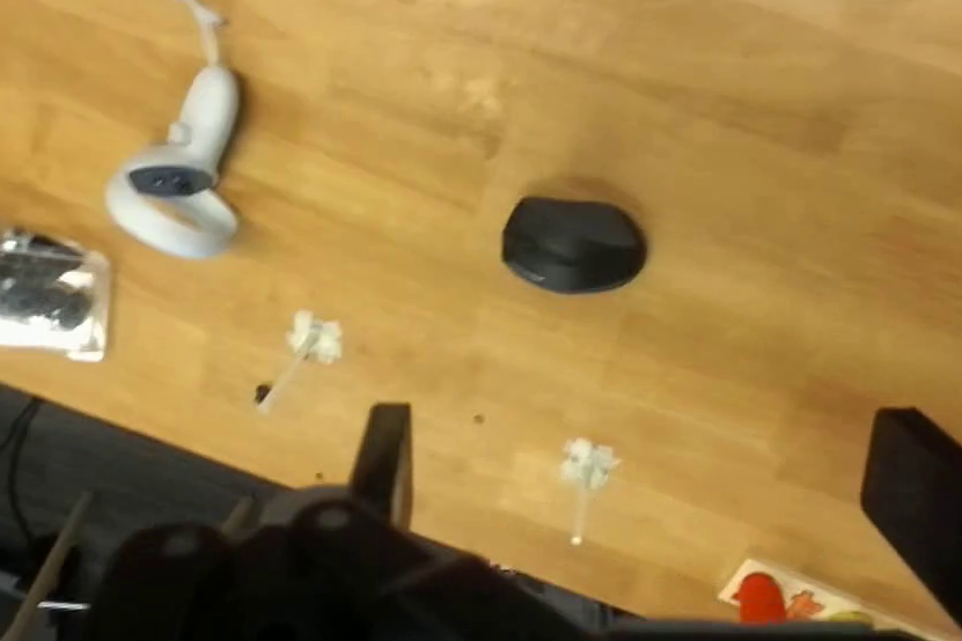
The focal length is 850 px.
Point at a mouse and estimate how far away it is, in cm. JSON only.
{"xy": [571, 240], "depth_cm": 59.9}
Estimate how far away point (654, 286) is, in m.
0.637
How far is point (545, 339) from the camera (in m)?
0.677
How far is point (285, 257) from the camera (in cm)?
69.0
